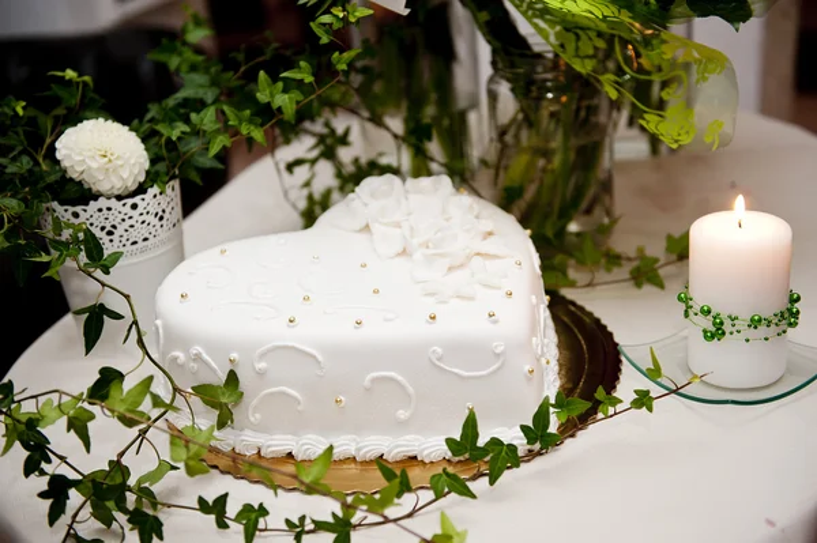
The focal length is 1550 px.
The real-world length of the white candle at column 740, row 291 comes to approximately 5 inches.
Depth-wise, of the heart-shaped white cake at column 368, row 325 and the glass vase at column 549, row 150, the nearer is the heart-shaped white cake.
Side to side, the width of the white lace vase at column 136, row 264 is about 4 inches.
The breadth of the white candle at column 740, row 291 is about 3 inches.
The camera sees the white candle at column 740, row 291 at a depth of 39 inches.
